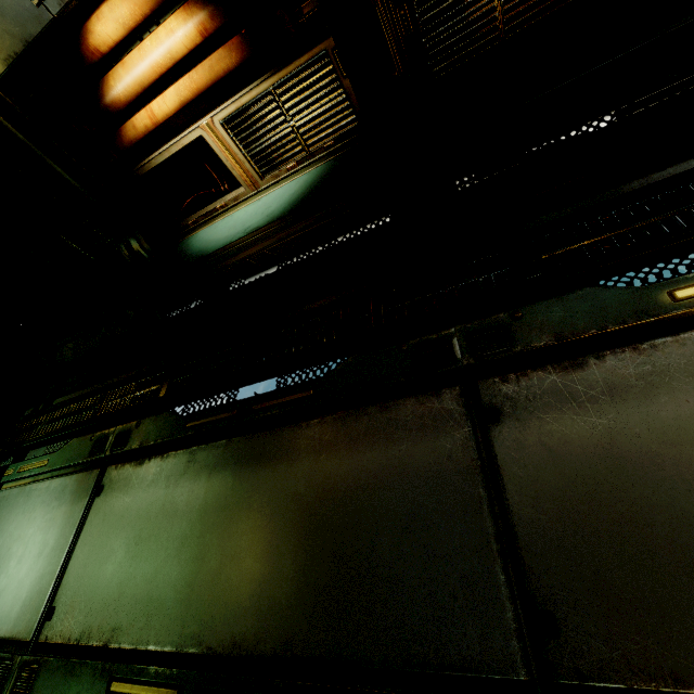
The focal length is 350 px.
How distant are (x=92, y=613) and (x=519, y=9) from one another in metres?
5.89

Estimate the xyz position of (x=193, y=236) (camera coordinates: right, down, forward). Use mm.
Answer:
(-1988, -1426, 4496)

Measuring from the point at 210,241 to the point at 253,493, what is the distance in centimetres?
300

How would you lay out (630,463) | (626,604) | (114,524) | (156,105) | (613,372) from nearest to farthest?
(626,604) < (630,463) < (613,372) < (114,524) < (156,105)

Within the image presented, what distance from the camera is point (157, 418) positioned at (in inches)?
135

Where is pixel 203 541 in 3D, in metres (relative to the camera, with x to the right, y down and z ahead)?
(-1.02, 1.38, 2.45)

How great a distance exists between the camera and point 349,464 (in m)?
2.24

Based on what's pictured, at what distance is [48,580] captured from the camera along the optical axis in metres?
2.99

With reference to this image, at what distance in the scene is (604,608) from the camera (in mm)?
1382

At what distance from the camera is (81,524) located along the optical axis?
3184 millimetres

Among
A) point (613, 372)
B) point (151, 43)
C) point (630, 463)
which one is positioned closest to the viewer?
point (630, 463)

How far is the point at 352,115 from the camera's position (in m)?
3.57

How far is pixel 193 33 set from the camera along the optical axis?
3.09 metres

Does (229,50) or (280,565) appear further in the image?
(229,50)

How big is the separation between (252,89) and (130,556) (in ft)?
14.0

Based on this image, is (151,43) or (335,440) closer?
(335,440)

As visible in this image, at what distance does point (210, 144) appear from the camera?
3.78m

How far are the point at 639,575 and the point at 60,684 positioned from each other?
11.5 feet

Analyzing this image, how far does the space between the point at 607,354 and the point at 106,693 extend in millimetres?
3578

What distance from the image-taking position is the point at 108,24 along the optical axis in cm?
304

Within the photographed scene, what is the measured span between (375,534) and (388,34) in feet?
11.9

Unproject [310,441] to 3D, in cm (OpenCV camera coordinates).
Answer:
(-26, 68, 248)
